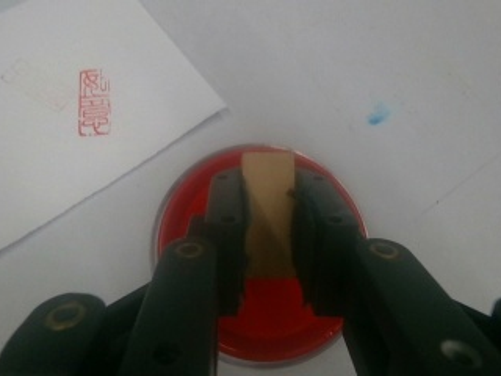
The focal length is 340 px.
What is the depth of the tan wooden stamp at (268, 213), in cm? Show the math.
Physical size ≈ 3.5 cm
Edges: (268, 152), (268, 278)
Apparent size = 278 − 152 = 126 px
Distance = focal length × physical size ÷ apparent size = 340 × 3.5 ÷ 126 = 9.4 cm
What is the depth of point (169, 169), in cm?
14.0
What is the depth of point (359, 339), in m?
0.07
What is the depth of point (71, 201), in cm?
13.2
